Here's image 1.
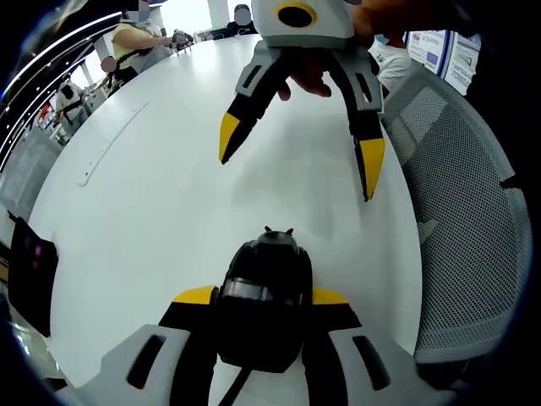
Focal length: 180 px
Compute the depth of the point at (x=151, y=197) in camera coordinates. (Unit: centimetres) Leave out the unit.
20.4
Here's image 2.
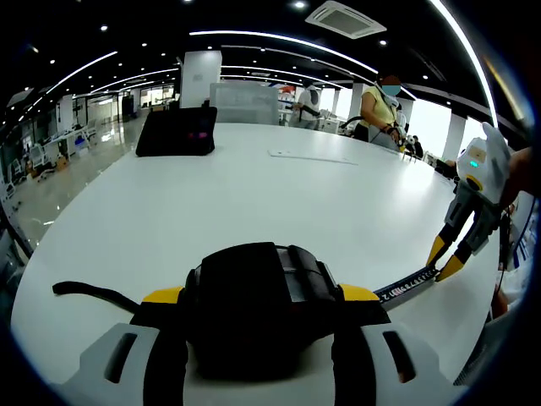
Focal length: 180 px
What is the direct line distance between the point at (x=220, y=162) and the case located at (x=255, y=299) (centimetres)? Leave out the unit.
37.9
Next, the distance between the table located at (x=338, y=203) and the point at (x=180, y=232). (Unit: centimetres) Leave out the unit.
25.7
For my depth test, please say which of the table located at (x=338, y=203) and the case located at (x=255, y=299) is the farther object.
table
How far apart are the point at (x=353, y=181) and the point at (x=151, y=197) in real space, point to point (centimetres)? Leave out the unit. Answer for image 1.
26.2
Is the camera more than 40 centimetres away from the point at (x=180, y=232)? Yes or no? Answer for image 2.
No
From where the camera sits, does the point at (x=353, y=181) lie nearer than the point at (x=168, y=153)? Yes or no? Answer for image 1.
Yes
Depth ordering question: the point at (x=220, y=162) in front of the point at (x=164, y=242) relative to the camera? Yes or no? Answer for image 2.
No
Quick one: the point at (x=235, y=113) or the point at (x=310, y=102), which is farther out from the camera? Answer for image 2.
point at (x=310, y=102)
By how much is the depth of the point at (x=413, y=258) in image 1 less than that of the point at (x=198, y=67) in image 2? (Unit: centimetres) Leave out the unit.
350.5
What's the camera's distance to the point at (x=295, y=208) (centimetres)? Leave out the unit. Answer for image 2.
27.2
